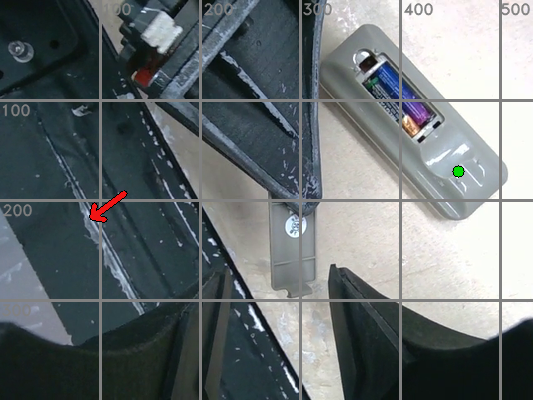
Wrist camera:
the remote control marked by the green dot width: 2 inches
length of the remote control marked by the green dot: 5 inches
